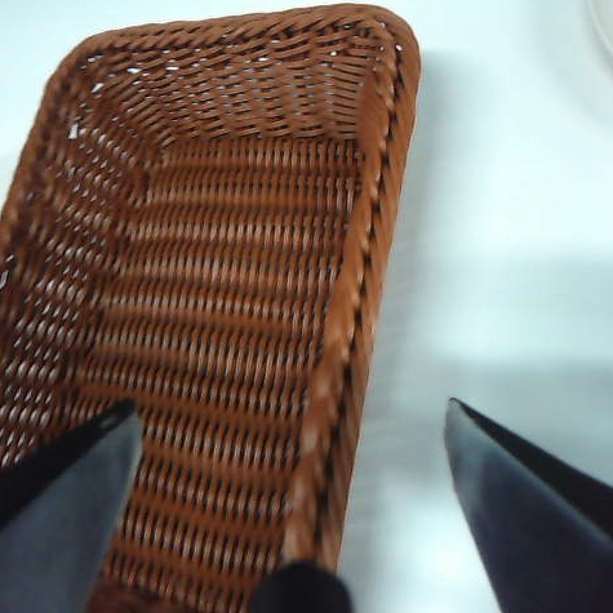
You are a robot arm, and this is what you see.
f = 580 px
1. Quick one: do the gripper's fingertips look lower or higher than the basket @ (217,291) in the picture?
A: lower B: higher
A
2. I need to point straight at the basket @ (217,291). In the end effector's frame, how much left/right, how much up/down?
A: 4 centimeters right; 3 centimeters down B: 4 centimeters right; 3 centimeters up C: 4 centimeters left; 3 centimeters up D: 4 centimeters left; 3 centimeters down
D
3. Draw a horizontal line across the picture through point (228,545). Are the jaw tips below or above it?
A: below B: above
B
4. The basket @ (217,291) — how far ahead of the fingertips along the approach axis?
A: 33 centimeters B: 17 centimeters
B
